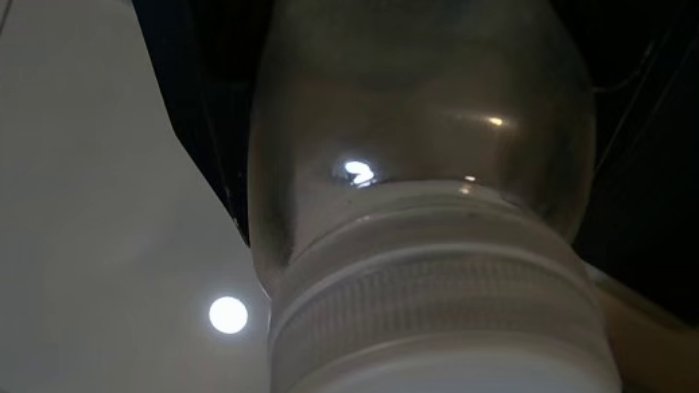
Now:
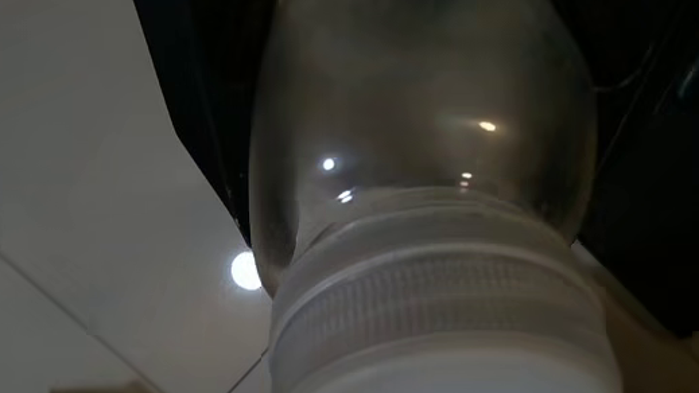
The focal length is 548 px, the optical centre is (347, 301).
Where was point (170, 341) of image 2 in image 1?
out of view
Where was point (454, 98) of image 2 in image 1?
moved
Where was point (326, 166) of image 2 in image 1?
moved
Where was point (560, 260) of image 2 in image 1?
on the gripper
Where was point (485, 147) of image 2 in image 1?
moved
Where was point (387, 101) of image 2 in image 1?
moved
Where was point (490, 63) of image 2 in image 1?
moved
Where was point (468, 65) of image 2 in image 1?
moved
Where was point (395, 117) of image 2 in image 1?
moved
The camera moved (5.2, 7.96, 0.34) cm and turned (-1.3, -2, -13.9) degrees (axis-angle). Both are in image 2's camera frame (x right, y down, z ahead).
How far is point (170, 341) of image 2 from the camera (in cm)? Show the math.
In image 1: out of view, so can't triangulate
Depth ~ 82.8 cm
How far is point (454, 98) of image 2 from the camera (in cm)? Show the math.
In image 1: it moved, so can't triangulate
Depth ~ 6.7 cm
